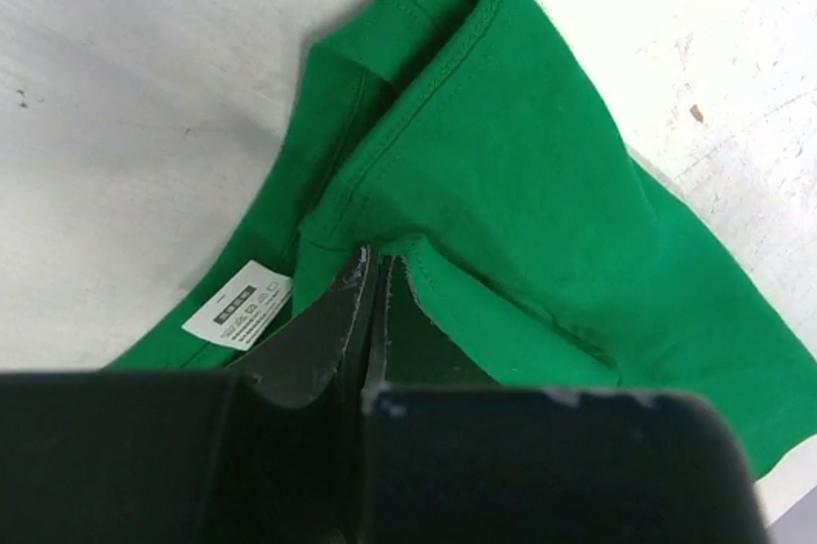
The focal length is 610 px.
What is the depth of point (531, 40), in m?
0.17
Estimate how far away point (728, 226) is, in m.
0.30
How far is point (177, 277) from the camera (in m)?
0.18
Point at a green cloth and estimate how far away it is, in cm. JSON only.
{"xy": [454, 143], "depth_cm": 18.6}
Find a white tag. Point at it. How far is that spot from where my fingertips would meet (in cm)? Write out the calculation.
Where the fingertips would meet: pixel (378, 267), depth ≈ 14.9 cm
White tag: pixel (233, 320), depth ≈ 18.4 cm
Ahead = object depth - fingertip depth = 18.4 - 14.9 = 3.5 cm
Right of the fingertips ≈ -4.5 cm
Down from the fingertips ≈ 2.0 cm
Total distance = sqrt(ahead^2 + right^2 + down^2) = sqrt(3.5^2 + (-4.5)^2 + 2.0^2) = 6.0 cm
